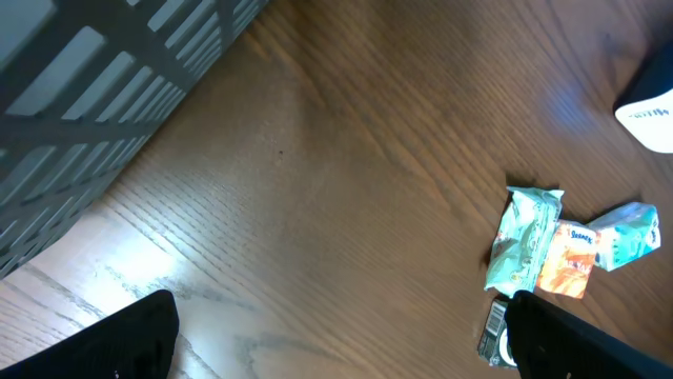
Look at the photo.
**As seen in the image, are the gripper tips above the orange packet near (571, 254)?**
no

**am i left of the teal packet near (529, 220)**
yes

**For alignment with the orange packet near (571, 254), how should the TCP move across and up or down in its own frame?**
24.0 cm right, then 14.0 cm down

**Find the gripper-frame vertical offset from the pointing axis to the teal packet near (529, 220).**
10.0 cm down

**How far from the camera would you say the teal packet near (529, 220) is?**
33.0 cm

